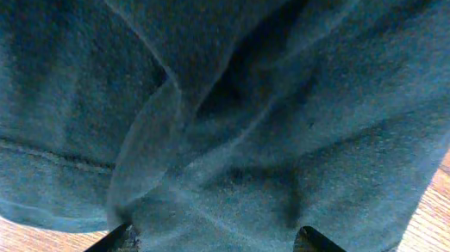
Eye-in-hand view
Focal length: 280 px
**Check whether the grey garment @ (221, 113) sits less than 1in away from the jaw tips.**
no

